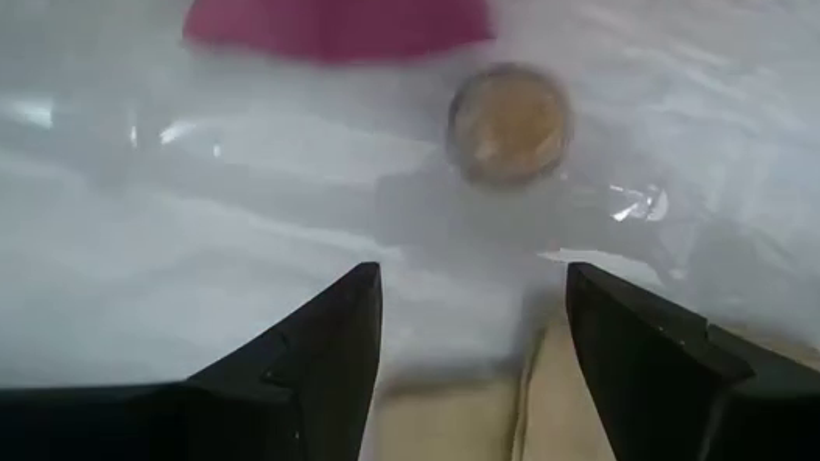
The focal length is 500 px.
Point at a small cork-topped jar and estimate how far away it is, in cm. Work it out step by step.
Position in the image: (508, 126)
Opposite edges: (509, 64), (509, 186)
Size in the image = 186 - 64 = 122 px
True size ~ 3.8 cm
Distance from the camera = focal length * true size / size in the image = 500 * 3.8 / 122 = 15.6 cm
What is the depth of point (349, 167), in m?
0.219
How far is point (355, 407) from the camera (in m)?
0.082
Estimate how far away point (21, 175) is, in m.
0.233
